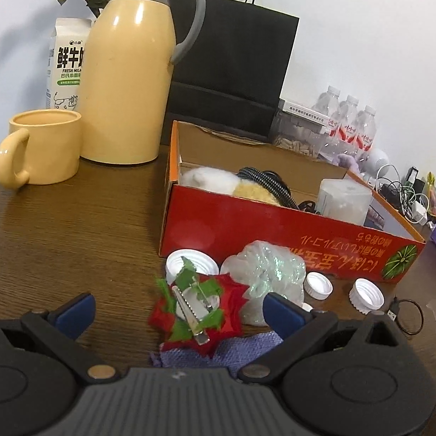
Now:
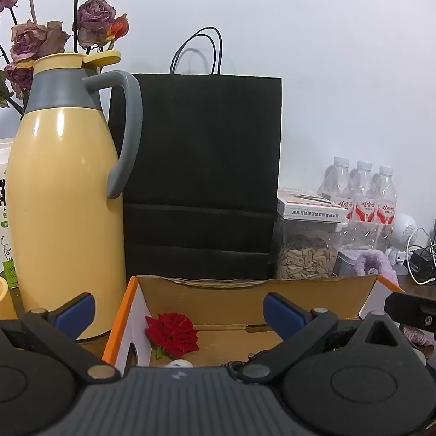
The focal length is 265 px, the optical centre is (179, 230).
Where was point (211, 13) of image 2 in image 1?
out of view
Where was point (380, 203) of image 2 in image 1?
[360, 132]
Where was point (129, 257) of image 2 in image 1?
hidden
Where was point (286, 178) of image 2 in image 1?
[287, 92]
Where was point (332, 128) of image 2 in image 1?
[332, 65]
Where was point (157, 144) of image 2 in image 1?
[196, 42]
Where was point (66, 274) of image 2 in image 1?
[129, 110]
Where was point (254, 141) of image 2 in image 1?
[269, 55]
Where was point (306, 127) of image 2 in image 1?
[310, 58]
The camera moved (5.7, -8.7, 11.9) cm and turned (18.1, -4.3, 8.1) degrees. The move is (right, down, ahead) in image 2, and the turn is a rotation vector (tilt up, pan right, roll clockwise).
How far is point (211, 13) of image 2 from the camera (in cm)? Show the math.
In image 1: out of view, so can't triangulate
Depth ≈ 37.8 cm
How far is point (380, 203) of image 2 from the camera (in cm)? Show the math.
In image 1: (360, 132)
Lens distortion: too large to triangulate
Depth ≈ 42.4 cm
